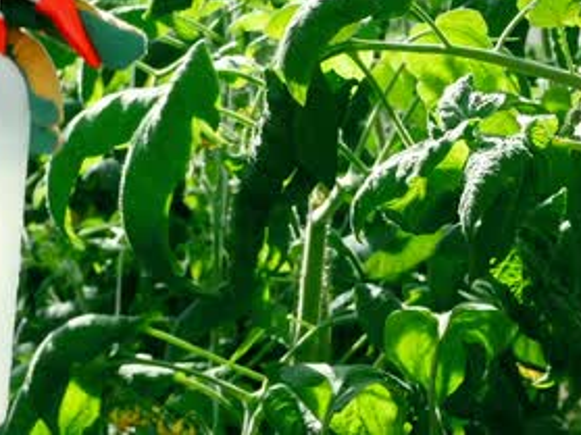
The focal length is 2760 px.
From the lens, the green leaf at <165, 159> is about 1.60 m away.
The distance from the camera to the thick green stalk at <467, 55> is 1.67 m.
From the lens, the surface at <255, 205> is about 1.71 m away.
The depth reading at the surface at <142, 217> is 1.60 m.
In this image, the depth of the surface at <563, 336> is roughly 1.72 m.
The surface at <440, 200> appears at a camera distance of 1.67 m.
